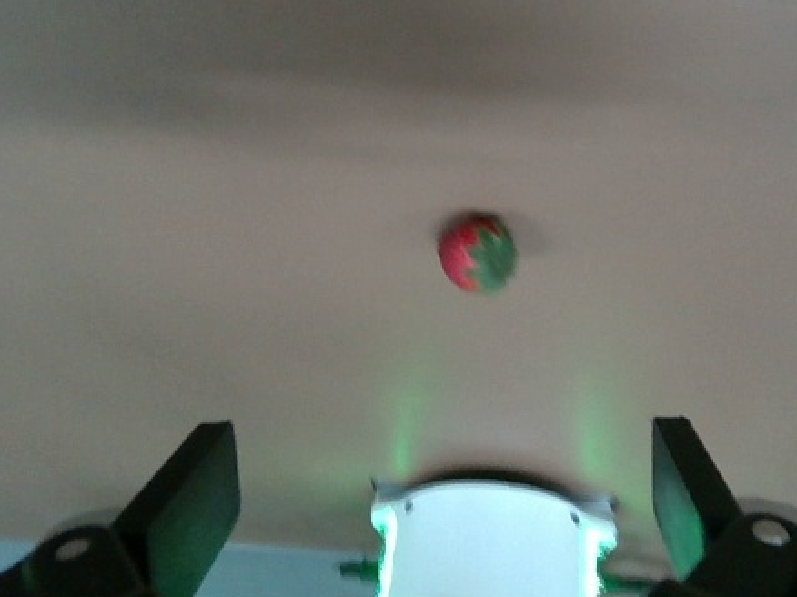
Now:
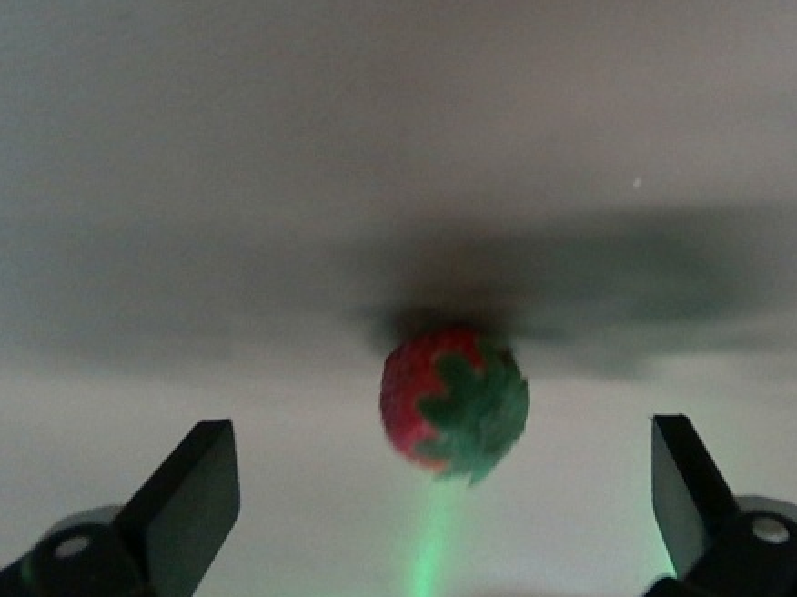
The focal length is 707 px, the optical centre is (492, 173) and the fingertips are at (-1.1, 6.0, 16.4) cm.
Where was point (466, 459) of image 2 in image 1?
[485, 280]
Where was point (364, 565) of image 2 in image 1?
[367, 418]
